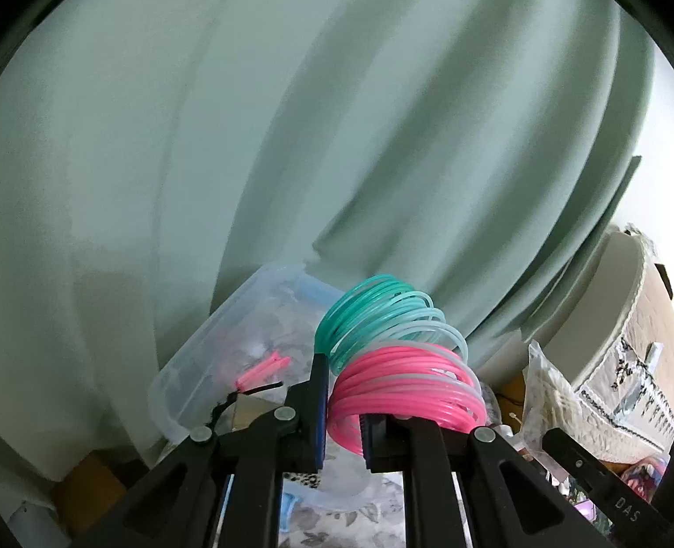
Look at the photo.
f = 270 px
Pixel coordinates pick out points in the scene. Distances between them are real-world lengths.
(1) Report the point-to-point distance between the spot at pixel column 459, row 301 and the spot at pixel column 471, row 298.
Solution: 1.1 inches
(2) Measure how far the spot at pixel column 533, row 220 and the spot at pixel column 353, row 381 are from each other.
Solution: 19.1 inches
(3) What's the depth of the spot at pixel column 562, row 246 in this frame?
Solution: 15.7 inches
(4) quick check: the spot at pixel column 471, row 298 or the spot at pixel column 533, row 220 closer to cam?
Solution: The spot at pixel column 533, row 220
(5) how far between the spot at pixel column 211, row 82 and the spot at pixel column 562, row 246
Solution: 24.2 inches
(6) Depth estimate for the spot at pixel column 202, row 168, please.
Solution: 9.4 inches
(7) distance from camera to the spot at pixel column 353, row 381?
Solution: 3.5 inches
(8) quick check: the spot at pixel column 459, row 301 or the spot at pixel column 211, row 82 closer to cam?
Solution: The spot at pixel column 211, row 82
